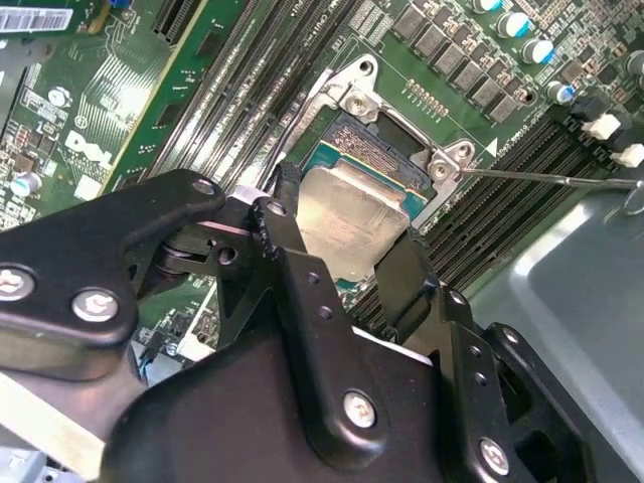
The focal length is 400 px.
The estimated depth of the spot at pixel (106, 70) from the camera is 0.157 meters.
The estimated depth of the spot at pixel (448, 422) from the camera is 0.073 meters.
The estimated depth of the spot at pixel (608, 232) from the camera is 0.172 meters.
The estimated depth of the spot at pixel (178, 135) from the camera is 0.166 meters.
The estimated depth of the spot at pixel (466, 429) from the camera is 0.069 meters.
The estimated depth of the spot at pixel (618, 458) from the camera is 0.085 meters.
